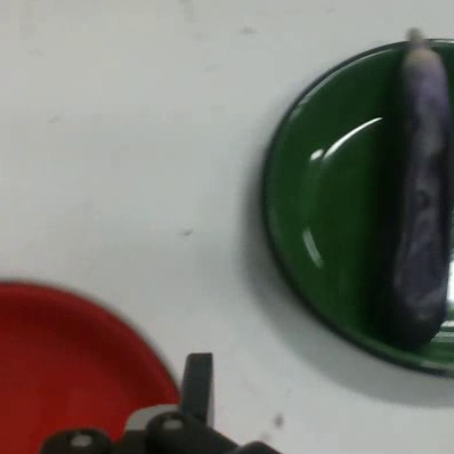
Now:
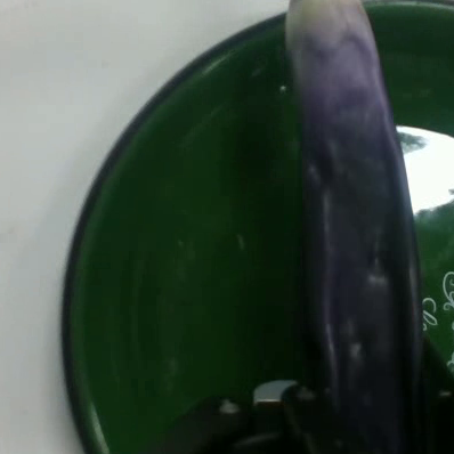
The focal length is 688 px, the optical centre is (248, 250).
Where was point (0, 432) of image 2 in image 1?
[204, 205]
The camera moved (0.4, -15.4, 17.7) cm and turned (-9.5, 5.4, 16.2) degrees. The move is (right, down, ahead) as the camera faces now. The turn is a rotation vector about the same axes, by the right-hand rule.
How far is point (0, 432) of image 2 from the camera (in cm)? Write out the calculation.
Same point in image 1: (204, 205)
Lens distortion: small
With the camera's turn undone = (204, 205) rotated by (9.5, -5.4, -16.2) degrees = (110, 112)
Shift in y = 112 - 432 = -320 px
Pixels from centre = 112 - 250 = -138 px
Depth = (focal length * move down - pixels from centre * move ahead) / shift = (688 * (-15.4) - (-138) * 17.7) / (-320) = (-10595.2 - (-2442.6)) / (-320) = -8152.6 / (-320) = 25.5 cm
